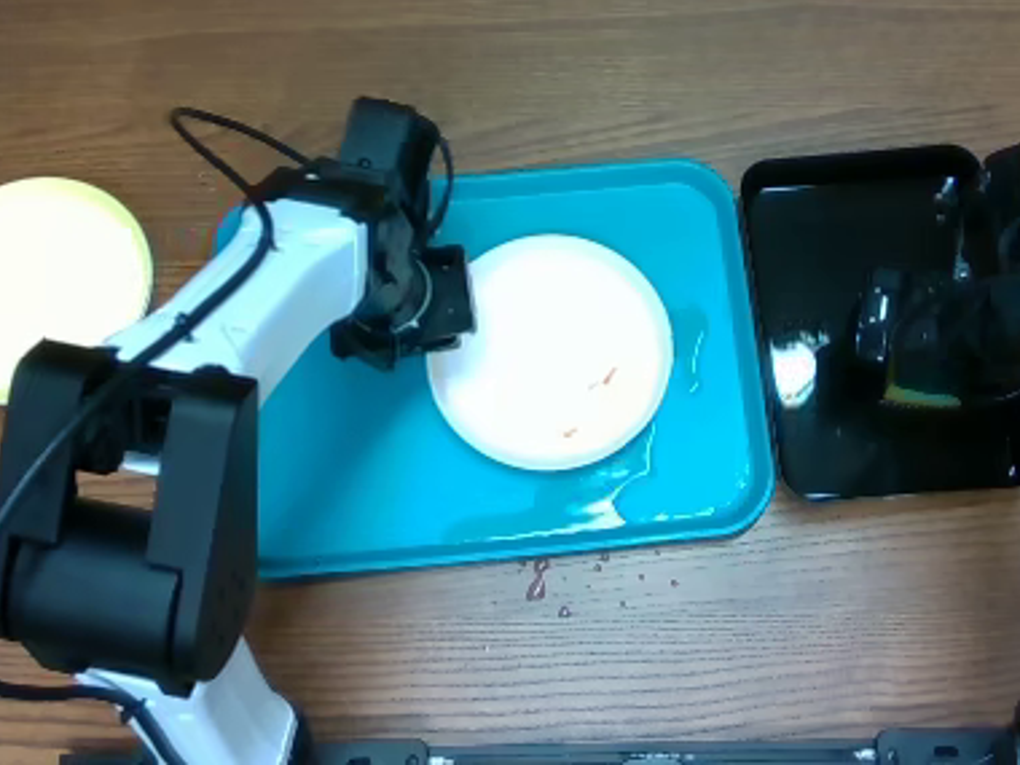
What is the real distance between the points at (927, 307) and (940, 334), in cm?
2.0
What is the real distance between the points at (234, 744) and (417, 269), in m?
0.30
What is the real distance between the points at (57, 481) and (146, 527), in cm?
3.9
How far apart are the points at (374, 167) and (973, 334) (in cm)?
39.0
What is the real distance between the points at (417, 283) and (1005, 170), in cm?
37.0
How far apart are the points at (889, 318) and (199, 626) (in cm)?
52.3
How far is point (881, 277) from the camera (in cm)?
83.5
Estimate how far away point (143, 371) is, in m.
0.49
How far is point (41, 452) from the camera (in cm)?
47.4
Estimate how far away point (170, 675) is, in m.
0.48
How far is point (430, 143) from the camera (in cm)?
77.9
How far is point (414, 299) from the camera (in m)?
0.79
